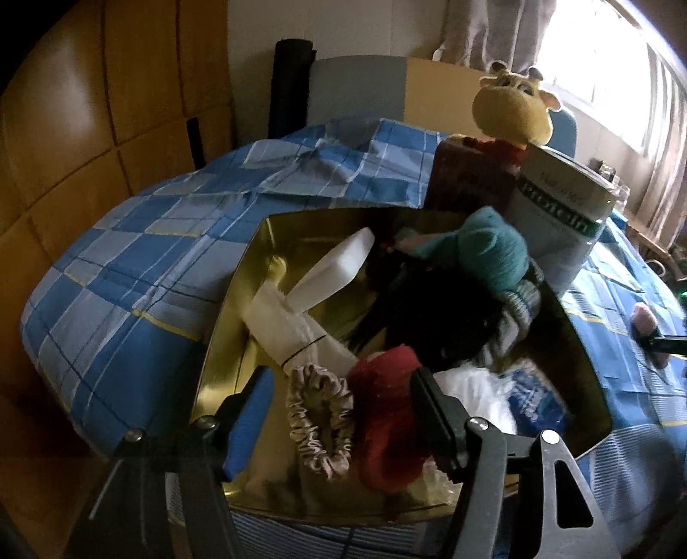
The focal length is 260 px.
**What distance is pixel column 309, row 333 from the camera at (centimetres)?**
19.4 cm.

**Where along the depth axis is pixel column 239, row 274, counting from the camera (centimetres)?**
21.2 cm.

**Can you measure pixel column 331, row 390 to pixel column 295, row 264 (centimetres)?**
17.8 cm.

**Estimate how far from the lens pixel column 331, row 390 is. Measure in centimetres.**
15.3 cm.

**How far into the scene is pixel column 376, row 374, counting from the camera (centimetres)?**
14.7 cm.

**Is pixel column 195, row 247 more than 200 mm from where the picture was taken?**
Yes.

